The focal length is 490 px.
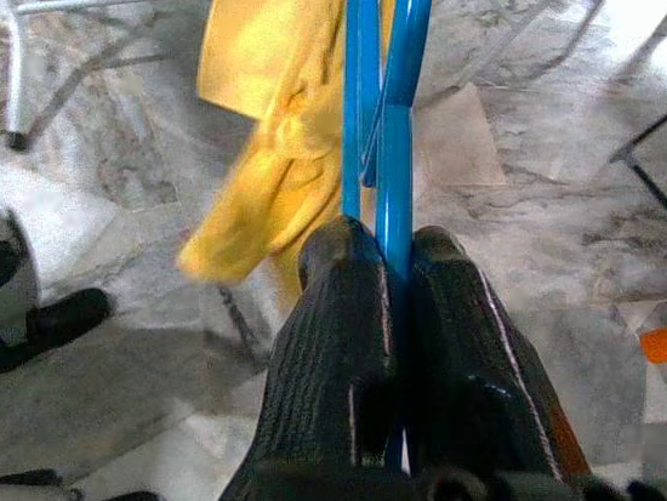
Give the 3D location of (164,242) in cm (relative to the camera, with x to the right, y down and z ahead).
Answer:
(-28.5, -1.4, 84.3)

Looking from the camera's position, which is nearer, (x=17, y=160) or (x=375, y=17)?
(x=375, y=17)

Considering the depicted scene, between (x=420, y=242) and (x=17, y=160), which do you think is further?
(x=17, y=160)

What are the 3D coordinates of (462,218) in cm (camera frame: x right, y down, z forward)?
(25.3, -6.2, 95.4)

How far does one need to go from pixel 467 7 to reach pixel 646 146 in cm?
55.4

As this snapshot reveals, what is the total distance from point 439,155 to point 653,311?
517 mm

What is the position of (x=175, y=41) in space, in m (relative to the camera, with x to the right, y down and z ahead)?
(-0.322, -0.425, 1.010)

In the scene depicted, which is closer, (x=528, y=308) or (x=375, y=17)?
(x=375, y=17)

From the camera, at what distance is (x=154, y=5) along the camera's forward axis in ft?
3.408

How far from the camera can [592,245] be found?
97.5 cm

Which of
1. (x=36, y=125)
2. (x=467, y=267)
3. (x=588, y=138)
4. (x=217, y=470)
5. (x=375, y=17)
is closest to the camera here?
(x=467, y=267)

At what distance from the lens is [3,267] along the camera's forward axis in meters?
0.459

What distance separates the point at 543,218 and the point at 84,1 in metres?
1.027

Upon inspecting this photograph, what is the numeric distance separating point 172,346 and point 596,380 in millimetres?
726

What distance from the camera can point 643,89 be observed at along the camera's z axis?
1.218 metres

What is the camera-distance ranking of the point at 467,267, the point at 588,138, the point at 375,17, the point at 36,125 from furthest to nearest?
the point at 588,138
the point at 36,125
the point at 375,17
the point at 467,267

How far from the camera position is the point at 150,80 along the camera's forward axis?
0.962 m

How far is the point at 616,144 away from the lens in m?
1.110

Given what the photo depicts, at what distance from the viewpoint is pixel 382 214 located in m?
0.085

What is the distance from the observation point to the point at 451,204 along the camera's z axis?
963mm

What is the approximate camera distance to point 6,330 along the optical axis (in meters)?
0.662

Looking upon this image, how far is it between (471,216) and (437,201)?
0.239ft

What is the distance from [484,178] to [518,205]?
88 mm
